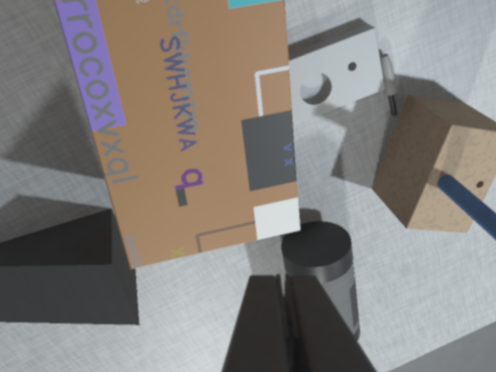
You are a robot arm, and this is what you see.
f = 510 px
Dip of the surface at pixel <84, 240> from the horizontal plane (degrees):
90
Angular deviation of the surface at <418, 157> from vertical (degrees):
0
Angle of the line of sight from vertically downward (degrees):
33
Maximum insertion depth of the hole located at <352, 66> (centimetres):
0.5
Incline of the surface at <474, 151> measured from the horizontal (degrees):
0
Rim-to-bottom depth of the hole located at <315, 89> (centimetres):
0.6
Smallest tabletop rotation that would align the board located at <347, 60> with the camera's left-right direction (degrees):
17
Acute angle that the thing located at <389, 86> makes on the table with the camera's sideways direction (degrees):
72
